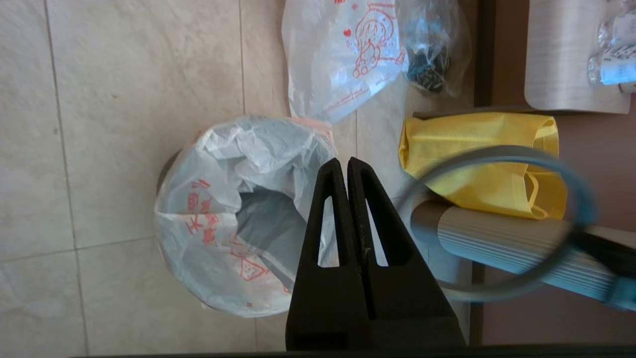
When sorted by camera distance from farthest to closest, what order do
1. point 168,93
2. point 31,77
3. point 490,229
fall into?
point 490,229 > point 168,93 > point 31,77

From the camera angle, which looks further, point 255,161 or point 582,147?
point 582,147

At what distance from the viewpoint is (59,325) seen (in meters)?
0.526

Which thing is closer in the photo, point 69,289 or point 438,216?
point 69,289

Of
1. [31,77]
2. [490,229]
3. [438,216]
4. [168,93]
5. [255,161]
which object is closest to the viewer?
[255,161]

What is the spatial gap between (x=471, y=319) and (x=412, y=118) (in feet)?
2.719

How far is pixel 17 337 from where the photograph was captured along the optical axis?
1.640 feet

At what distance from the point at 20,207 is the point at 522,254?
946mm

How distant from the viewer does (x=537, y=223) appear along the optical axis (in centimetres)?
71.2

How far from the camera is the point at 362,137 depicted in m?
0.833

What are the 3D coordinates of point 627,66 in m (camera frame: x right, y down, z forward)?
(0.550, -0.205, 0.565)

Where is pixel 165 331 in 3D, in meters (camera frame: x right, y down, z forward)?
(-0.293, 0.288, 0.617)

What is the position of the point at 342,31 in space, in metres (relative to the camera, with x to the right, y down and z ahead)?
(0.049, -0.299, 0.636)

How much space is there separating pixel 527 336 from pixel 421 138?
767 millimetres

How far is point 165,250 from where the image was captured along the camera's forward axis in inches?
13.63

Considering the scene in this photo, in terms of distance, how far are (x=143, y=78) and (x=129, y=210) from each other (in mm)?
234

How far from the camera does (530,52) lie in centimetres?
61.9

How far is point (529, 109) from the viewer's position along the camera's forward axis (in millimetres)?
678

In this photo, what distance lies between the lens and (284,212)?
517 mm

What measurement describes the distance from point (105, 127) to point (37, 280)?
0.869 feet

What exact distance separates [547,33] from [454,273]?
0.822 m

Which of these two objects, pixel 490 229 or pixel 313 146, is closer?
pixel 313 146

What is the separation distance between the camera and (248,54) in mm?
663
